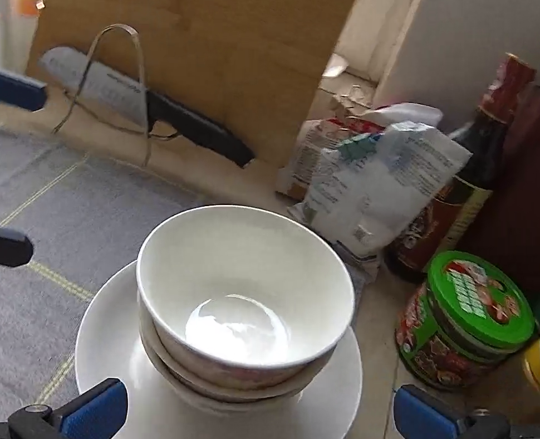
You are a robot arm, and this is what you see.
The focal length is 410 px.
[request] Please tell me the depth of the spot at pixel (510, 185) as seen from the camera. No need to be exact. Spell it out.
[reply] thirty-three centimetres
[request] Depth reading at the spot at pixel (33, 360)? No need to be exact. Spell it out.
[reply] twenty-four centimetres
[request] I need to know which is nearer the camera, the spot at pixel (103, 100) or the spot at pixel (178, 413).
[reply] the spot at pixel (178, 413)
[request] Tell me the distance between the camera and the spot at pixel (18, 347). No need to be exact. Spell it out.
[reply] twenty-four centimetres
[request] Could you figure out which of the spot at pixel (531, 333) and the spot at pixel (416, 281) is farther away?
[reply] the spot at pixel (416, 281)
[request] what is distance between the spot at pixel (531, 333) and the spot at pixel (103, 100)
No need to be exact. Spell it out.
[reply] forty-seven centimetres
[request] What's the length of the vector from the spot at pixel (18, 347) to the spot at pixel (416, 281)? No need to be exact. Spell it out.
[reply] thirty-six centimetres
